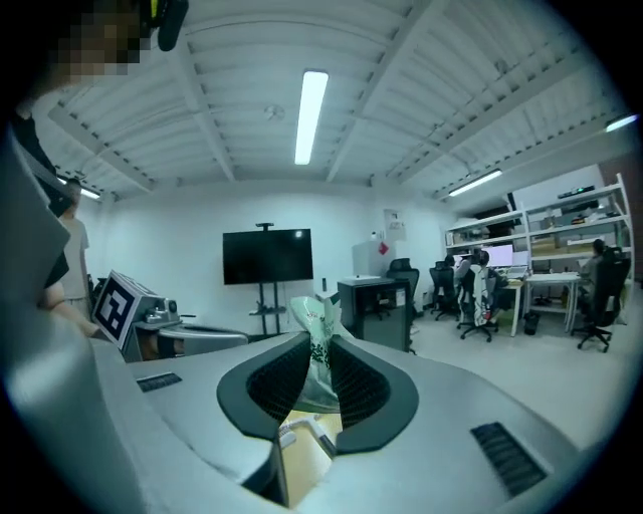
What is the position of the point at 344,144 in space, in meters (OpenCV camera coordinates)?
(0.690, -2.465, 2.756)

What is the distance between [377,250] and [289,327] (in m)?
2.792

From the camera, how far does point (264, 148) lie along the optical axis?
292.1 cm

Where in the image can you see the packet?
(318, 324)

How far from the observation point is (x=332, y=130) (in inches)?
102.56

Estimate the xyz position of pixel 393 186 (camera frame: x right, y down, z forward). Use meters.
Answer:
(2.794, -2.503, 4.547)

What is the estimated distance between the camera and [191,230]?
329.7 cm

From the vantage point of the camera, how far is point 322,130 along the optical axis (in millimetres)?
2606

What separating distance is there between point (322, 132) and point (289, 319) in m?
4.346

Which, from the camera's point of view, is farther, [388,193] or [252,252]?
[388,193]

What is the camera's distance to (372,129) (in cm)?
251.4

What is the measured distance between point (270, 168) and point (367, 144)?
8.380 ft

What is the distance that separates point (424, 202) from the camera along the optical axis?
4.827 m

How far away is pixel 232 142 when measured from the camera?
255.6 centimetres

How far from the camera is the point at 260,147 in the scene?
287.5 cm

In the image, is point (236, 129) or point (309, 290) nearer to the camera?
point (236, 129)

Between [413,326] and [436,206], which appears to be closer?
[413,326]

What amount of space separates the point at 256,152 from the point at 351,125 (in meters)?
2.164
